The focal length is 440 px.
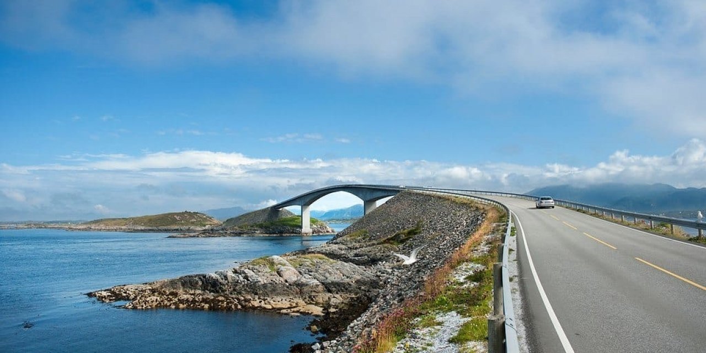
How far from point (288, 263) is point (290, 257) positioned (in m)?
3.74

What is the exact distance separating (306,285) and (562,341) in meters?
23.4

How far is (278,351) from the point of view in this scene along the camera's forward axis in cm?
1991

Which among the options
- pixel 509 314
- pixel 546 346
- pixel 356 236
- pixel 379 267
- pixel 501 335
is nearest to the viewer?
pixel 501 335

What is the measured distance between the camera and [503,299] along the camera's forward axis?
24.2 ft

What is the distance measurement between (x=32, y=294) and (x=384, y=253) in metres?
30.3

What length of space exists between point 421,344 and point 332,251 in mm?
42090

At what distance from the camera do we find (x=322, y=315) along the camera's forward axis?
2547 cm

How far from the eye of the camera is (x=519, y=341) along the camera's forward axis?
7.97 m

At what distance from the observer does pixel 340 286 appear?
3017 centimetres

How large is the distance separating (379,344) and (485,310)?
8.82 ft

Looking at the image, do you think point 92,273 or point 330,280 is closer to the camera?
point 330,280

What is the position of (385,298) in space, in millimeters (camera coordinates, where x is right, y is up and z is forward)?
(1726, -6505, 23469)

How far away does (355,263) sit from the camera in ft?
138

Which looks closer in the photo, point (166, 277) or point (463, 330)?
point (463, 330)

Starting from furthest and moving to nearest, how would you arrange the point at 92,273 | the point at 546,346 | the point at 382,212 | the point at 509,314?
the point at 382,212
the point at 92,273
the point at 546,346
the point at 509,314

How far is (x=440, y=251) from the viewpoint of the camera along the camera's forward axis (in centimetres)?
3042

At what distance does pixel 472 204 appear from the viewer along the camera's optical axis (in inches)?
2282

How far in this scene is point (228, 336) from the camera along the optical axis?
22.6m

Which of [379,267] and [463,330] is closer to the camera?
[463,330]

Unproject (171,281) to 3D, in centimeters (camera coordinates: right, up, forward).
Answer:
(-1377, -794, 3334)

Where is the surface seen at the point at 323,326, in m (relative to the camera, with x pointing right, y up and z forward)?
(-1.55, -7.85, 23.02)

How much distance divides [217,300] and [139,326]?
5.18 meters
